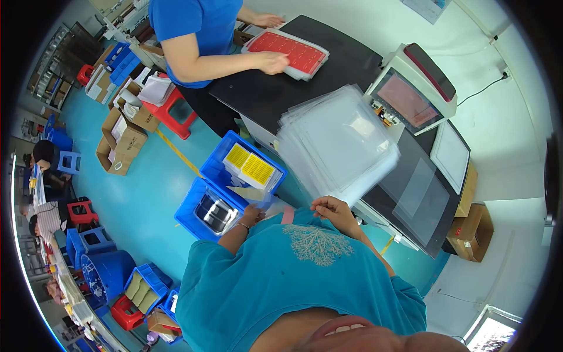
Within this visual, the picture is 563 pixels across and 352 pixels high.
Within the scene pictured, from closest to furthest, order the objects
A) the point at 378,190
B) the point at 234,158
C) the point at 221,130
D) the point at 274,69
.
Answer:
1. the point at 274,69
2. the point at 378,190
3. the point at 221,130
4. the point at 234,158

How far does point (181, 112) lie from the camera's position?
4.724 feet

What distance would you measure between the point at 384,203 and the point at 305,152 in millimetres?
370

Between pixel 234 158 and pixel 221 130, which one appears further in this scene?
pixel 234 158

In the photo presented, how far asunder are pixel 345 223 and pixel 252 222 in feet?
1.15

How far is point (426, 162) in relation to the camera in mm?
627

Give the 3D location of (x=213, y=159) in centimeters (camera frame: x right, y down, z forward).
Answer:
(-48.1, -13.5, 119.1)

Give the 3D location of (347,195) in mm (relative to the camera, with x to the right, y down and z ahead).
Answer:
(200, 52, 528)

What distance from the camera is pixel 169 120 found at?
1.15m

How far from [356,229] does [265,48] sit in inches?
28.03

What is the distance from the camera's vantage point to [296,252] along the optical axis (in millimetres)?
286

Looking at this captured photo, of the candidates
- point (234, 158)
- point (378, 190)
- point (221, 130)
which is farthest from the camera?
point (234, 158)

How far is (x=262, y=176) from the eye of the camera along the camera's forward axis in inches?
47.08

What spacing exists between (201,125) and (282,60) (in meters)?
1.18

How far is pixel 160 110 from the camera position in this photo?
0.99m

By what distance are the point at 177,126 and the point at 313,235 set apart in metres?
1.40

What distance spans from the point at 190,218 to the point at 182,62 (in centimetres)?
113.0

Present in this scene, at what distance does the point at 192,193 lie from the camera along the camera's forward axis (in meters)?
1.15

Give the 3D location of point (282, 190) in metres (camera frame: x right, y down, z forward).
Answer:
(0.000, 0.099, 1.495)

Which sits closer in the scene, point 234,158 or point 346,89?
point 346,89

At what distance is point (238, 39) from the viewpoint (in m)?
1.38

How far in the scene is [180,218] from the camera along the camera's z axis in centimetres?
111.5
